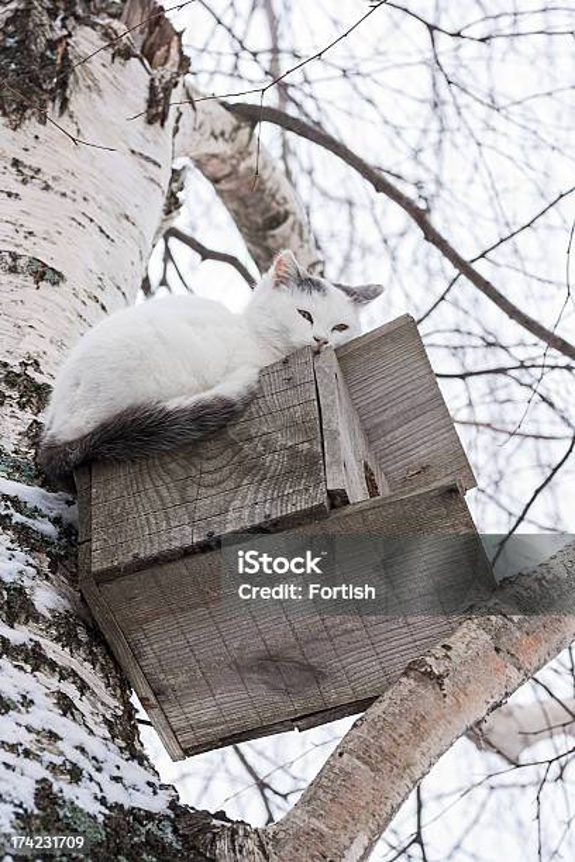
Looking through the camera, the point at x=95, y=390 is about 1405 mm away.
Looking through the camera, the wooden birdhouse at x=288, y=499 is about 1307 mm away.
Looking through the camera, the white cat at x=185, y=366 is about 1451 mm away.
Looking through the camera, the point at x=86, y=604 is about 1339 mm away.
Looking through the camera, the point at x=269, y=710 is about 1402 mm away.
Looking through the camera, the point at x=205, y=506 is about 1325 mm away.
